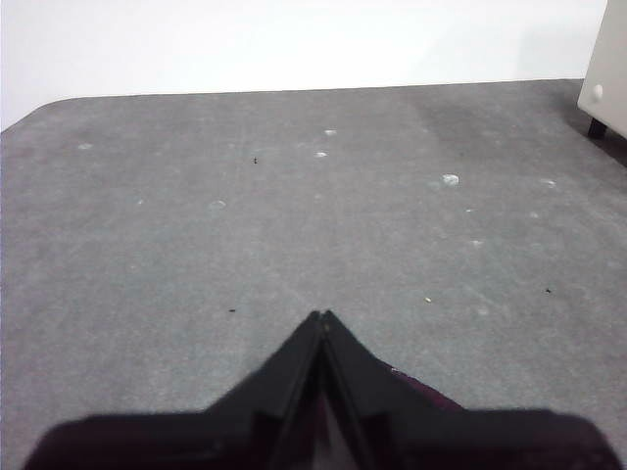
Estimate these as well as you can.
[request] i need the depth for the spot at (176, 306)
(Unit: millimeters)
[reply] I'd say 306 mm.
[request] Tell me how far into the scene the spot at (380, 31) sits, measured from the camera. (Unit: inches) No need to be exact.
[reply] Somewhere near 27 in.
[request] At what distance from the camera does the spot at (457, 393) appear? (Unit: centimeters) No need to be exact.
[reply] Estimated at 25 cm.
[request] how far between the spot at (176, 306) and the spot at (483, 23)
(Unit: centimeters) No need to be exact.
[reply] 64 cm
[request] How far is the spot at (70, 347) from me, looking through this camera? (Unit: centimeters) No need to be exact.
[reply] Somewhere near 28 cm.
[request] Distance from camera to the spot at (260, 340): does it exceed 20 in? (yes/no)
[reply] no
